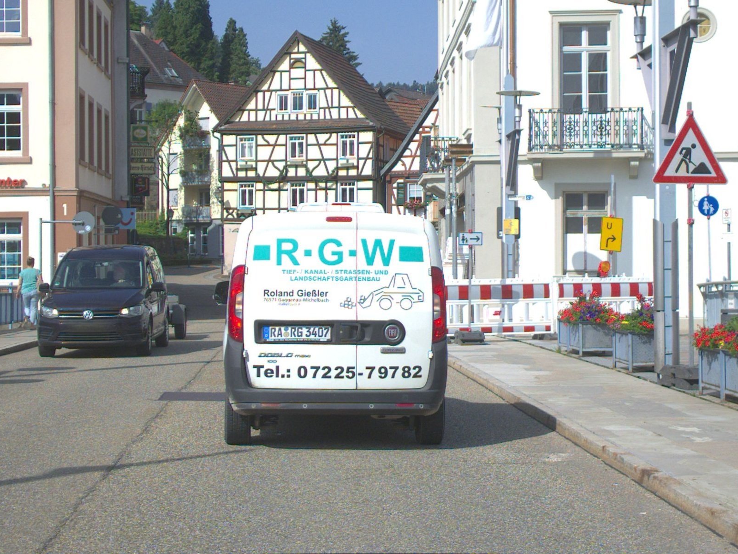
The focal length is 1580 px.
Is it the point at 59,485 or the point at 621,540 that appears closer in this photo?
the point at 621,540

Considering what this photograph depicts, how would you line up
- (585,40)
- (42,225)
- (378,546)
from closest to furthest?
(378,546) → (585,40) → (42,225)

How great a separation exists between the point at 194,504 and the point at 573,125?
25165mm

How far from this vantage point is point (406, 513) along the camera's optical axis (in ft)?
30.0

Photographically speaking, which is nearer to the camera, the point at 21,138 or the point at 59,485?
the point at 59,485

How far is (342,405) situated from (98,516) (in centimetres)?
318

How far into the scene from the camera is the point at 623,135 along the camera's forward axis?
33606mm

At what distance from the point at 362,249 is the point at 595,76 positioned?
93.2 feet

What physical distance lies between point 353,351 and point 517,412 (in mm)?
3842

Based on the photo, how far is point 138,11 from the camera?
52.5 meters

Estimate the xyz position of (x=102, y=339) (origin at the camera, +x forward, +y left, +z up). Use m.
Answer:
(24.85, 4.19, -0.97)

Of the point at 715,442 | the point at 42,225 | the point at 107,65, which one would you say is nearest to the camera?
the point at 715,442

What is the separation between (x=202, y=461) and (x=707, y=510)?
4.08 m

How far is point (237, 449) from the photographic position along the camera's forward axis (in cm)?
1218

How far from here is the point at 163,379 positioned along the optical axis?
19443 millimetres

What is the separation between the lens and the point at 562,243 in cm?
3370

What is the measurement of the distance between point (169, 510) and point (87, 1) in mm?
35547

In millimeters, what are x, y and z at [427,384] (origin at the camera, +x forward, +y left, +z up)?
(12097, -451, -814)

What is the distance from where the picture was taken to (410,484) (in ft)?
34.1

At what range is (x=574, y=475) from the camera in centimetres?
1081

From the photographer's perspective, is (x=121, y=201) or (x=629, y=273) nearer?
(x=629, y=273)

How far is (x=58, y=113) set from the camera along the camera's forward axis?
43112 mm

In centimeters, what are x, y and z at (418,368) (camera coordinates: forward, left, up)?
(1203, -38, -69)
